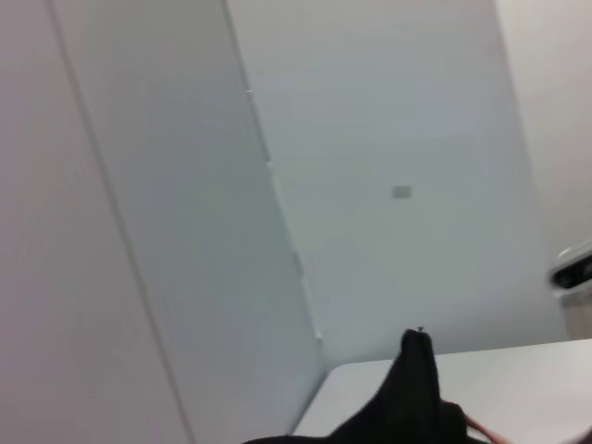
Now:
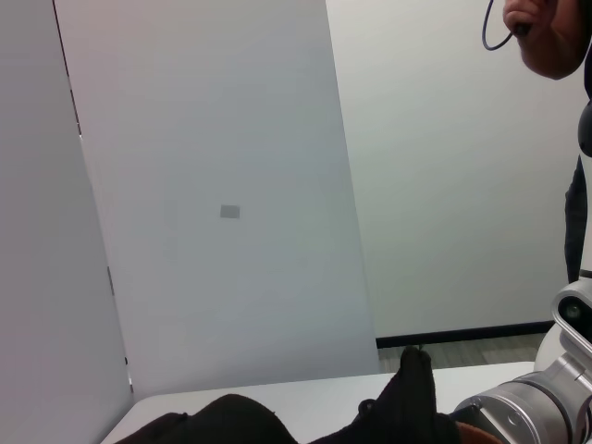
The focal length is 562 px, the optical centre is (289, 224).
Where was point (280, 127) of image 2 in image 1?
[445, 105]
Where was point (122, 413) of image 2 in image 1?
[321, 378]
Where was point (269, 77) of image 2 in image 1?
[430, 57]
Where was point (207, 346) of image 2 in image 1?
[389, 318]
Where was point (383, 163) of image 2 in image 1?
[548, 105]
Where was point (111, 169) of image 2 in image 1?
[289, 165]
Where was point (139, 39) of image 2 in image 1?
[303, 42]
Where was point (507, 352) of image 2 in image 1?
out of view
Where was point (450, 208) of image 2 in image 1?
out of view
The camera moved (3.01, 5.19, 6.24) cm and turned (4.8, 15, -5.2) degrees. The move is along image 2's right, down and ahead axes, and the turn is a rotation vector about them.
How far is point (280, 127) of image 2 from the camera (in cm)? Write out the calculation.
In image 1: (445, 105)
Lens distortion: small
Without the rotation = (445, 105) rotated by (-4.8, -15, 5.2) degrees = (301, 165)
Disparity in y = 165 - 127 = 38 px
Pixels from centre = 165 - 224 = -59 px
Depth = (focal length * move down - pixels from centre * move ahead) / disparity = (562 * 5.19 - (-59) * 6.24) / 38 = (2916.78 - (-368.16)) / 38 = 3284.94 / 38 = 86.4 cm
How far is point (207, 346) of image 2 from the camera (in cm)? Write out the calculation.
In image 1: (389, 318)
Lens distortion: small
Without the rotation = (389, 318) rotated by (-4.8, -15, 5.2) degrees = (230, 368)
Disparity in x = 230 - 207 = 23 px
Pixels from centre = 230 - 289 = -59 px
Depth = (focal length * move right - pixels from centre * move ahead) / disparity = (562 * 3.01 - (-59) * 6.24) / 23 = (1691.62 - (-368.16)) / 23 = 2059.78 / 23 = 89.6 cm
